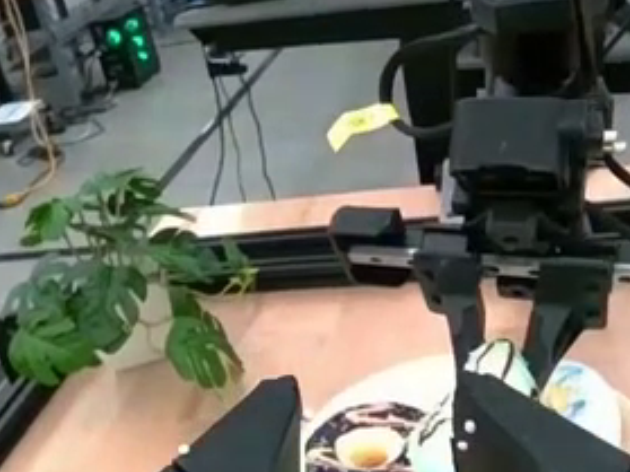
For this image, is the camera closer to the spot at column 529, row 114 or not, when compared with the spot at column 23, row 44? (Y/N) Y.
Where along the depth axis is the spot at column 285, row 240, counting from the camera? About 64.1 cm.
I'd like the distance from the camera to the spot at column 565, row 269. About 32.1 cm.
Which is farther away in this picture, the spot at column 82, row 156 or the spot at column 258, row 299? The spot at column 82, row 156.
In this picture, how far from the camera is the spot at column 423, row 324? About 52.4 cm.
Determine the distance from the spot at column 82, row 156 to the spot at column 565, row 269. About 357.0 cm.
